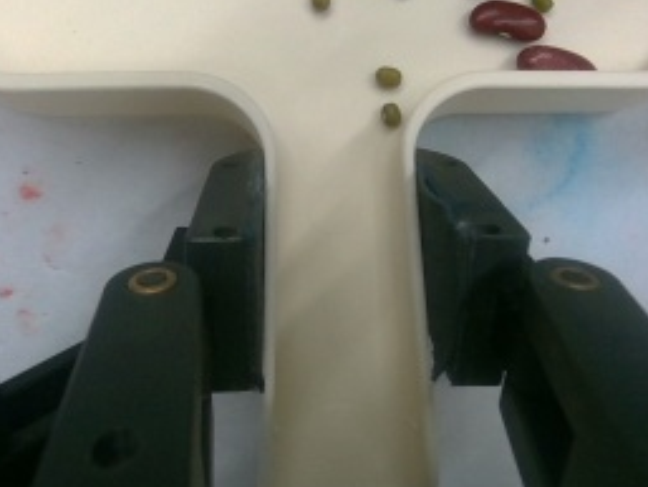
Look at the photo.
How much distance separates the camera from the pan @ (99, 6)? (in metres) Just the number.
0.107
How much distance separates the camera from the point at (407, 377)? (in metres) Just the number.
0.093
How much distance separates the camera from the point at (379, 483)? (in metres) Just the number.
0.092
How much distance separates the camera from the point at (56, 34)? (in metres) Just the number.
0.106
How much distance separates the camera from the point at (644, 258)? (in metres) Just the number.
0.116
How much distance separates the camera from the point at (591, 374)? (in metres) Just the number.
0.050
